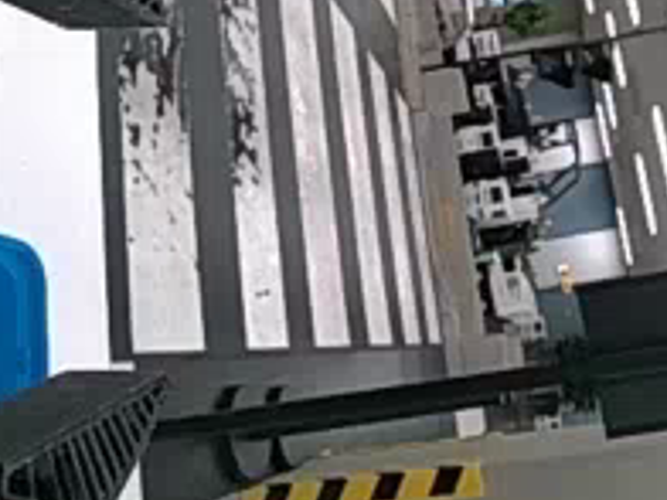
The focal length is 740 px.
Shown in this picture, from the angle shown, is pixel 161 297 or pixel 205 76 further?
pixel 205 76

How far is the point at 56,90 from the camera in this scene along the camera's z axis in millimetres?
637

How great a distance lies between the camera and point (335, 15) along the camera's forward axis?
15.722ft

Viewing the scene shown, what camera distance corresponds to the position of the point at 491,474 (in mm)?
2274

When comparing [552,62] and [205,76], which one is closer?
[205,76]

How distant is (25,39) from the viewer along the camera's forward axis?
0.608 metres

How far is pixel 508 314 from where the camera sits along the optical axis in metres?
8.513

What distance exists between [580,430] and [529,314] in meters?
5.995

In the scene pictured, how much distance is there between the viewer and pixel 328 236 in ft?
12.834

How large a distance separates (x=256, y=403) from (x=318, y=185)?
4.729 feet

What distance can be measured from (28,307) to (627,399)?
1.404 m

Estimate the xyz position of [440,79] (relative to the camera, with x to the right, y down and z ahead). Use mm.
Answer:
(1141, -1802, 7640)

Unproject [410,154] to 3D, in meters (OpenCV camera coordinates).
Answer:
(0.714, -0.877, 6.711)

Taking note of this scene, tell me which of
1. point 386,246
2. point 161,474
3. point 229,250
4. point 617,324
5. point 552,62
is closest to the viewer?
point 617,324

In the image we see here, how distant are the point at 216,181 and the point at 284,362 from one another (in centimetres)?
81.1

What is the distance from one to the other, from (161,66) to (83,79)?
1864 millimetres

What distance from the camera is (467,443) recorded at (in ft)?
9.124

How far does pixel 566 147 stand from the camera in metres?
8.637

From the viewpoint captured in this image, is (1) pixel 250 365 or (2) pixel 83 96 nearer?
(2) pixel 83 96

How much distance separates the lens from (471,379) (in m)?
1.569

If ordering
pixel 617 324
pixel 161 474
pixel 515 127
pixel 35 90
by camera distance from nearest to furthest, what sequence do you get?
pixel 35 90
pixel 617 324
pixel 161 474
pixel 515 127

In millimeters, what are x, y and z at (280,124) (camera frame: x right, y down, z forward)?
(-238, -593, 3482)

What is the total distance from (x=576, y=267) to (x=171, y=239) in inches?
277.77
